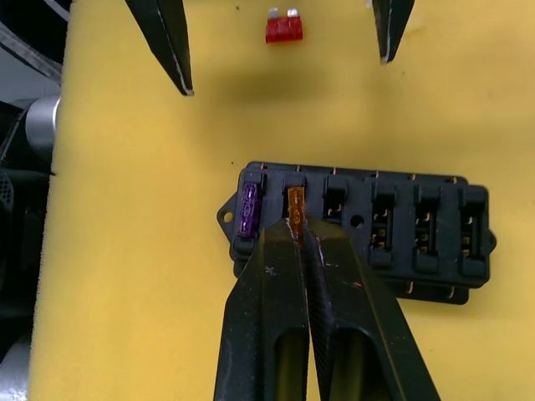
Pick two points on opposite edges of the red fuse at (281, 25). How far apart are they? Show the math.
Actual size ≈ 1.7 cm
Endpoints: (267, 25), (302, 25)
Size in the image = 302 - 267 = 35 px
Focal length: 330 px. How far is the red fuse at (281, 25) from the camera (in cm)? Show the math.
Depth = focal length * actual size / size in the image = 330 * 1.7 / 35 = 16.0 cm
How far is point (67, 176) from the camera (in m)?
0.158
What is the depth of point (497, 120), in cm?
14.0
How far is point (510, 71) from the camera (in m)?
0.143
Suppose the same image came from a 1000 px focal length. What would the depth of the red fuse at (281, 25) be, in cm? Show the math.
Depth = focal length * actual size / size in the image = 1000 * 1.7 / 35 = 48.6 cm
